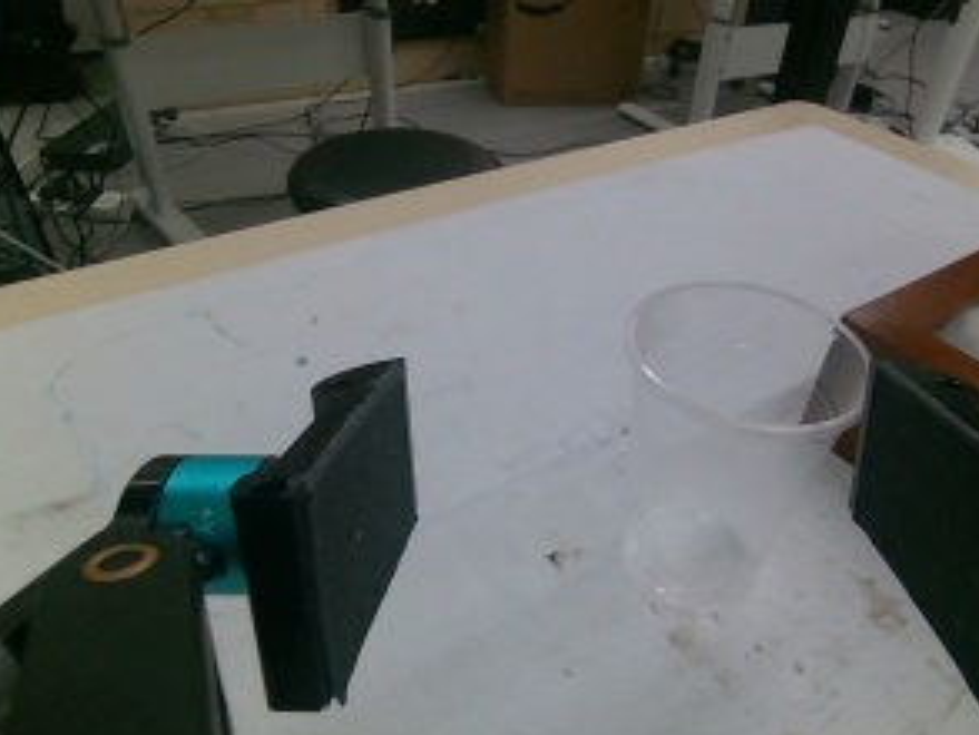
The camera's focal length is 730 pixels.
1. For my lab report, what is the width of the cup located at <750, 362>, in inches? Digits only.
2.2
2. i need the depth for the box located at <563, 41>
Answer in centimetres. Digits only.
244.6
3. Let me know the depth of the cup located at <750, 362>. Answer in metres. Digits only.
0.239
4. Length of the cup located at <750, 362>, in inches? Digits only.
4.0
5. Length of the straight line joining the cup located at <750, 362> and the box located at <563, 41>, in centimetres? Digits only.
251.5
